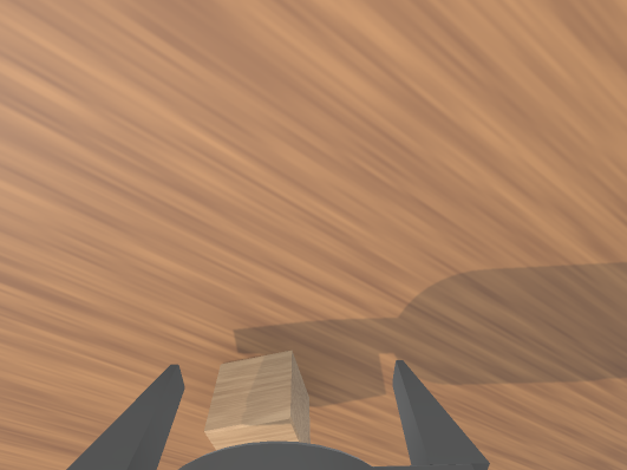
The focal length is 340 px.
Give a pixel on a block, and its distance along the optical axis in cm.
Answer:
[259, 403], 14.2 cm

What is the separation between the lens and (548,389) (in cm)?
18.7

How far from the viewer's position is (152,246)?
13.7cm

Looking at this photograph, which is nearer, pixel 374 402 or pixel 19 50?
pixel 19 50

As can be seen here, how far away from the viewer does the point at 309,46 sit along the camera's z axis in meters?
0.107

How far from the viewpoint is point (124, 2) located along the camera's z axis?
0.331 feet

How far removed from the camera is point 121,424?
11.4 cm

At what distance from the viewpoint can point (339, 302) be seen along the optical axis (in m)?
0.153

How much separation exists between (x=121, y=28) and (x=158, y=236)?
2.68 inches

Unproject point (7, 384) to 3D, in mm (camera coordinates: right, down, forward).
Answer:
(-151, 74, 169)

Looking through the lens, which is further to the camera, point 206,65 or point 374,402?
point 374,402

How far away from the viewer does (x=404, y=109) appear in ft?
0.381

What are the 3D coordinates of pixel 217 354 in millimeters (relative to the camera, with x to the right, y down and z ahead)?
(-46, 58, 165)

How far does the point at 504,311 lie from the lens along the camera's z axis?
159mm

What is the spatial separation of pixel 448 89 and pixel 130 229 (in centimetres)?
12.4
